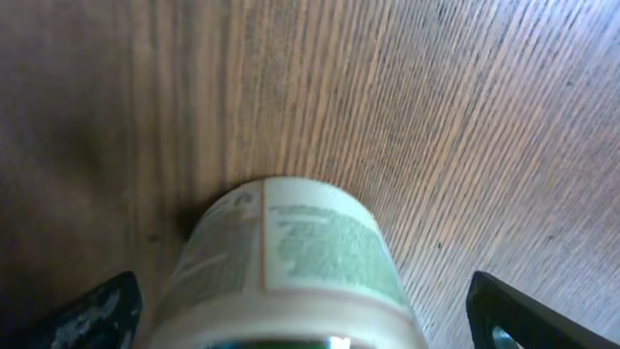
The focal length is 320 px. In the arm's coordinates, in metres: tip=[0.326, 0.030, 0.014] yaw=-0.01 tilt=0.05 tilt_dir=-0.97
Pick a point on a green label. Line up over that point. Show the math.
Green label: at (291, 258)
Going straight down, the gripper lands at: (305, 240)
Offset right in the picture ≈ -0.003 m
Offset up in the picture ≈ 0.029 m, ignoring height (the point only appears below the landing spot because of the viewpoint)
Picture right, in the arm's axes = (cos(yaw), sin(yaw)) = (cos(-0.01), sin(-0.01)) = (1.000, -0.010)
Picture up, in the arm's axes = (-sin(yaw), cos(yaw)) = (0.010, 1.000)
Move = offset right · picture right + offset up · picture up = -0.003 · (1.000, -0.010) + 0.029 · (0.010, 1.000) = (-0.003, 0.029) m
Target = tip + move = (0.326, 0.030) + (-0.003, 0.029) = (0.323, 0.059) m
Length of the move = √((-0.003)² + 0.029²) = 0.029 m
Lined up before moving (within 0.02 m)? 0.029 ≥ 0.02, so no
